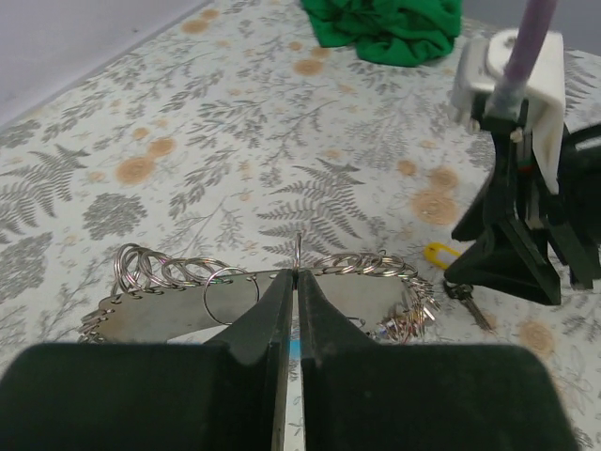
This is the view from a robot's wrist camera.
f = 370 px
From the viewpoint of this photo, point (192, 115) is 17.2in away.
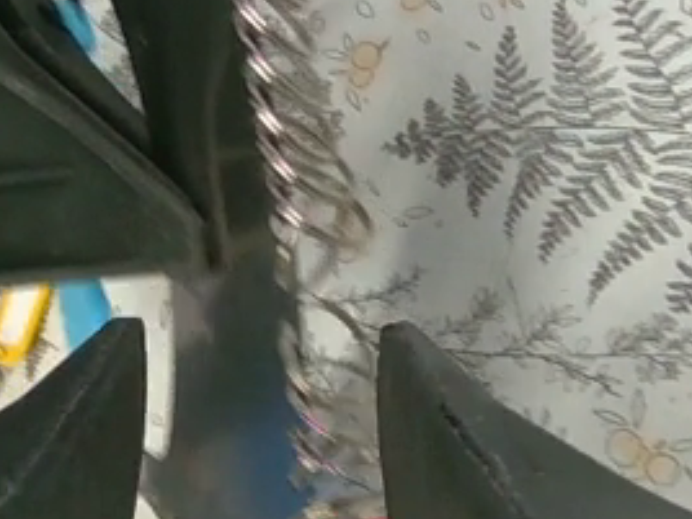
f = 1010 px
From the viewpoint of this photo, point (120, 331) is 5.3in away.
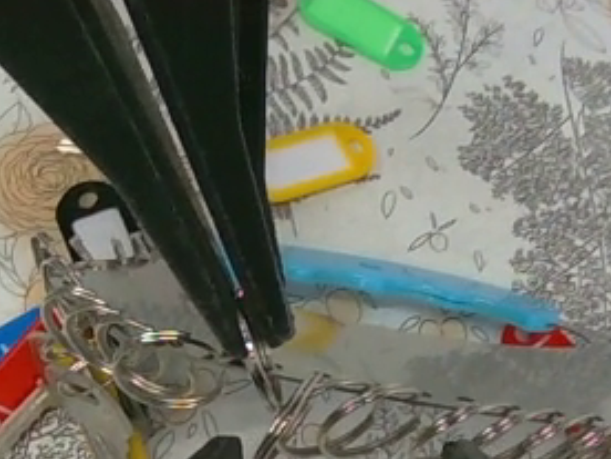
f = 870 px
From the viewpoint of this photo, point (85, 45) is 4.8in away.
